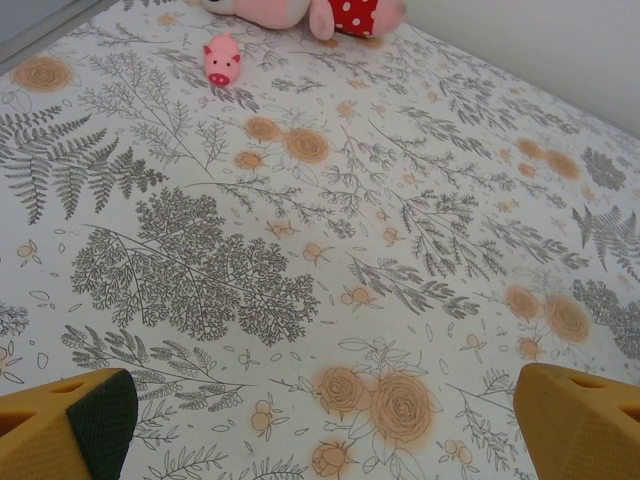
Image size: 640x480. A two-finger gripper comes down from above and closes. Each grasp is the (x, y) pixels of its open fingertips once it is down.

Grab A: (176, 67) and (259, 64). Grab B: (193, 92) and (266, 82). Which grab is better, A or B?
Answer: A

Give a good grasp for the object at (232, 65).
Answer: [[191, 68], [248, 67]]

